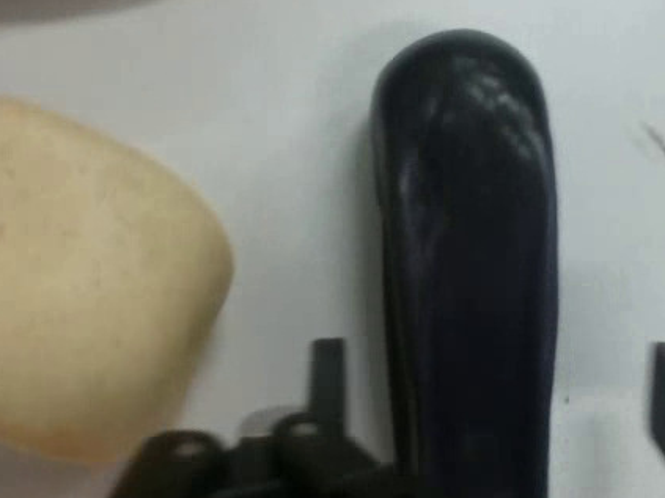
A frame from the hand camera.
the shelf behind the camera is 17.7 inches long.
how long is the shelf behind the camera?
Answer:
the shelf is 17.7 inches long.
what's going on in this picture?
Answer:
a dark purple eggplant and a rounded pale yellow object sit on a white surface, with black gripper parts showing at the edges.
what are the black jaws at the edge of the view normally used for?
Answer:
gripping and picking things up
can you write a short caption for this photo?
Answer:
a shiny eggplant beside a pale yellow object on a white surface.
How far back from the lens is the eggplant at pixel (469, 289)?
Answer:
It's about 21.1 cm away.
